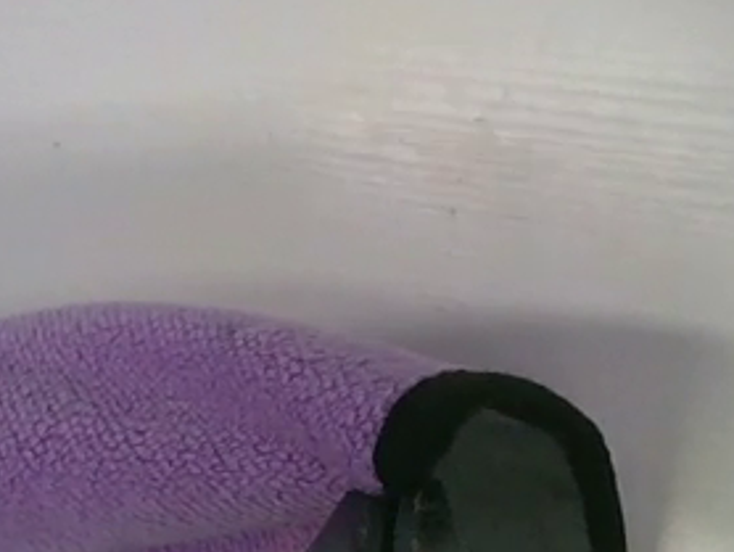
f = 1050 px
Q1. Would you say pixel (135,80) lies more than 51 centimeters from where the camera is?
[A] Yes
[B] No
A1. [B]

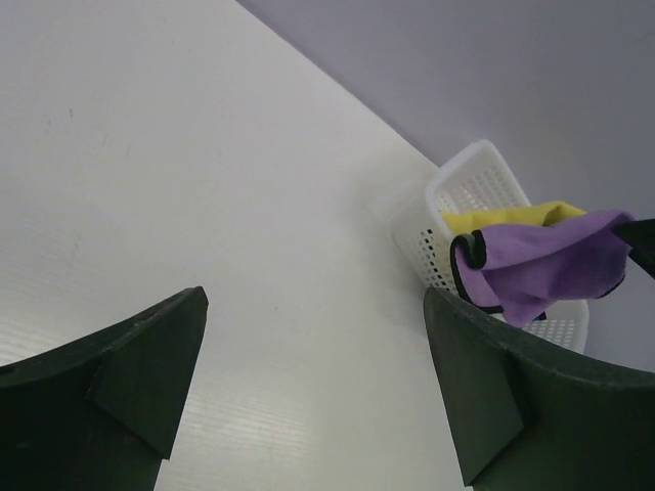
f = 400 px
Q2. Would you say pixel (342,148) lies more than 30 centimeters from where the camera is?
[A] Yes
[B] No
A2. [A]

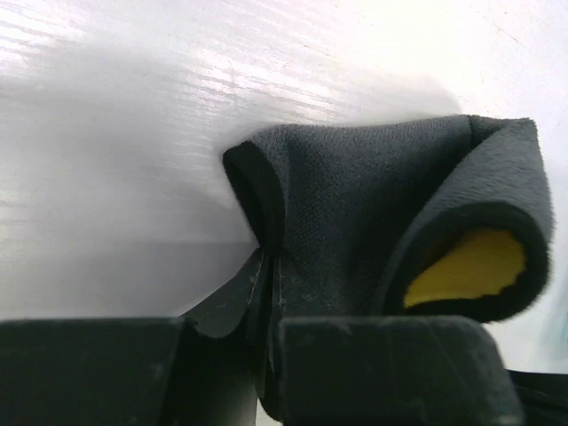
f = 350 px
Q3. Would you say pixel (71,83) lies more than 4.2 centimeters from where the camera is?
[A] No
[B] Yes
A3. [B]

